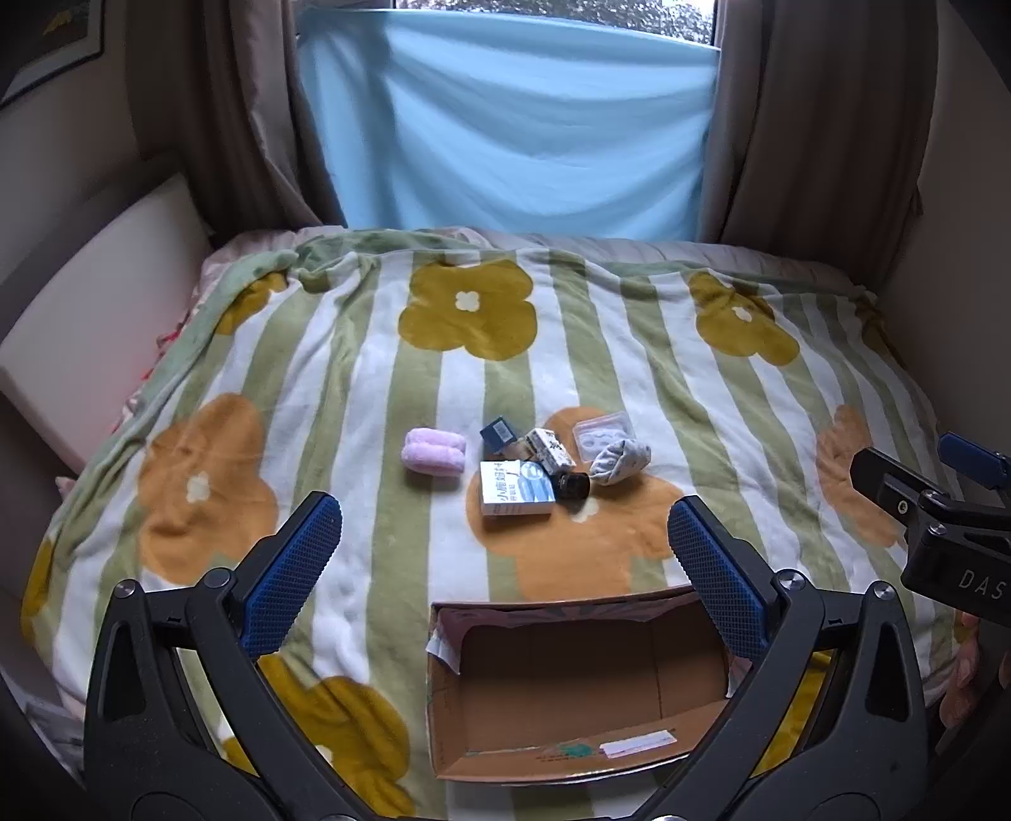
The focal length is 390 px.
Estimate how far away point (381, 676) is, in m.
0.312
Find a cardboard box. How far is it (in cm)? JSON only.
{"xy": [594, 688], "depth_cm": 31.0}
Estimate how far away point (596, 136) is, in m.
0.850
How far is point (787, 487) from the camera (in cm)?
44.2
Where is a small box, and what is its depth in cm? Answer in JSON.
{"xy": [514, 489], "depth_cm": 44.7}
